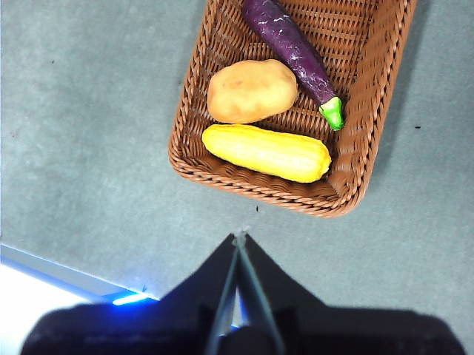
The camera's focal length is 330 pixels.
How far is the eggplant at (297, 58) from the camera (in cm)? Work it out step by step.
Physical size ≈ 3.0 cm
Endpoints: (289, 66), (313, 47)
Apparent size = sqrt((313 - 289)^2 + (66 - 47)^2) = 31 px
Distance from the camera = focal length * physical size / apparent size = 330 * 3.0 / 31 = 31.9 cm
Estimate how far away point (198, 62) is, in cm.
33.9
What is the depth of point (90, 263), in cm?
41.0
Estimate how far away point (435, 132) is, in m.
0.344
